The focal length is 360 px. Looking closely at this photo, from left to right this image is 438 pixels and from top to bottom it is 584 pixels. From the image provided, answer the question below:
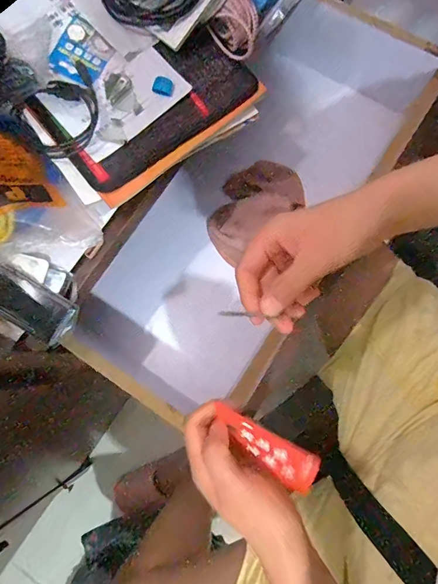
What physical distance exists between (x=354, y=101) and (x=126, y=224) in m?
0.389

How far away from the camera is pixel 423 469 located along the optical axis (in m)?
0.360

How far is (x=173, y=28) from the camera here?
36.7 centimetres

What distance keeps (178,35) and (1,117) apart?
7.53 inches

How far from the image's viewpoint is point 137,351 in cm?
48.3

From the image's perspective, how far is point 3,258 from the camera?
12.64 inches

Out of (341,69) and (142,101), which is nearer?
(142,101)

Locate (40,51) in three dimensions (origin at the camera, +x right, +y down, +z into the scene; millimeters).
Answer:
(-175, -235, 354)

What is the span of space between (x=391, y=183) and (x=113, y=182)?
0.252 metres

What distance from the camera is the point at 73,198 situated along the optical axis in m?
0.347

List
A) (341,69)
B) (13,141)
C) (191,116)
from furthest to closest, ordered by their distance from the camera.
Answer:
(341,69)
(191,116)
(13,141)

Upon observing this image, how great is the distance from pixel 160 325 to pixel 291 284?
0.268 metres

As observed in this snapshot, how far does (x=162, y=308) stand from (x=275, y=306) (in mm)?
263

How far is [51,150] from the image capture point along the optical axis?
1.137ft

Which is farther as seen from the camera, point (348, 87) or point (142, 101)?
point (348, 87)

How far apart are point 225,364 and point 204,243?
16.9 cm

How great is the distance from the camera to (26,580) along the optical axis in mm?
890

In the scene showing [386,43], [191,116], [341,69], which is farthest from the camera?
[341,69]

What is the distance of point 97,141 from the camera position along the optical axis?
0.353 meters

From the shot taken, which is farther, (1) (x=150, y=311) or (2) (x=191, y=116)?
(1) (x=150, y=311)

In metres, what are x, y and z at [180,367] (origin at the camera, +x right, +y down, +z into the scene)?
(-0.052, 0.101, 0.485)

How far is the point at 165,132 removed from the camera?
0.374m

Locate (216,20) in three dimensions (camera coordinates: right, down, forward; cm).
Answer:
(-0.3, -27.9, 37.3)
